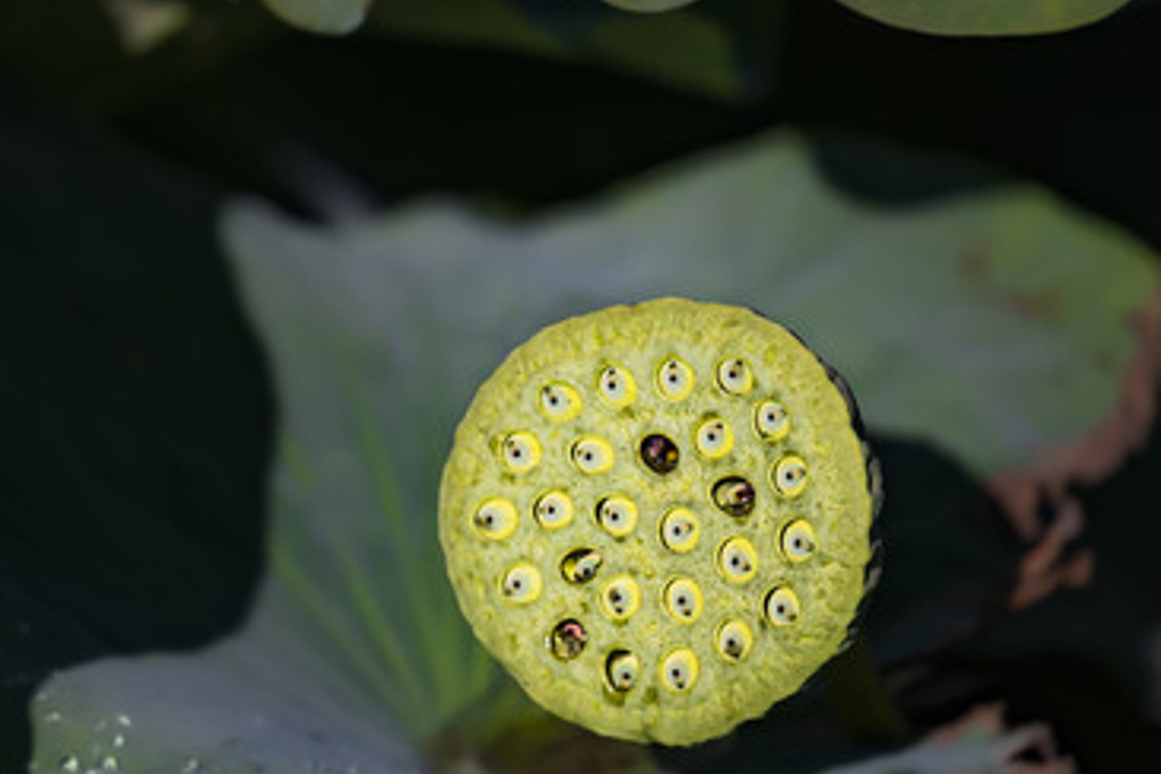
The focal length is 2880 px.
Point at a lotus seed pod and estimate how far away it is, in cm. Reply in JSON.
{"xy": [661, 518], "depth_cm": 61.4}
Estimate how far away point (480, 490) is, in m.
0.620
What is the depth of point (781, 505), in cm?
60.8
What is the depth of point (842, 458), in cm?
60.4
